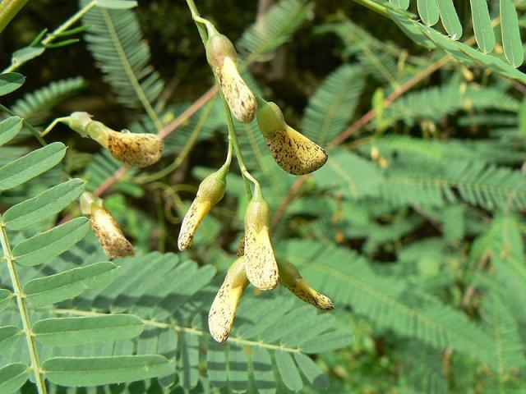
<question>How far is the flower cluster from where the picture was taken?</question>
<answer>Roughly 155 millimetres.</answer>
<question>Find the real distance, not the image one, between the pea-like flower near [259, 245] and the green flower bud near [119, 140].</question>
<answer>The distance is about 36 millimetres.</answer>
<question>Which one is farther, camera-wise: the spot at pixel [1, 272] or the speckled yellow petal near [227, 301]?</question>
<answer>The spot at pixel [1, 272] sits farther back.</answer>
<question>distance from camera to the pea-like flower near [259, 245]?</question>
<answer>It's 152 millimetres away.</answer>
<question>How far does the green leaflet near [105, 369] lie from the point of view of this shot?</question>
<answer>The camera is 149 millimetres from the green leaflet near [105, 369].</answer>
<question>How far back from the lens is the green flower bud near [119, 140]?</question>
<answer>167 millimetres from the camera.</answer>
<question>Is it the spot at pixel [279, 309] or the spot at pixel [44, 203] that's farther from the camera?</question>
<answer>The spot at pixel [279, 309] is the more distant one.</answer>
